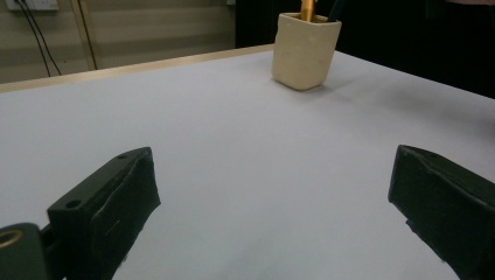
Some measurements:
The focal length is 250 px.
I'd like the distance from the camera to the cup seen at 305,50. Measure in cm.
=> Approximately 38.8 cm.
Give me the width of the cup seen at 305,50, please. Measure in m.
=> Maybe 0.100 m.
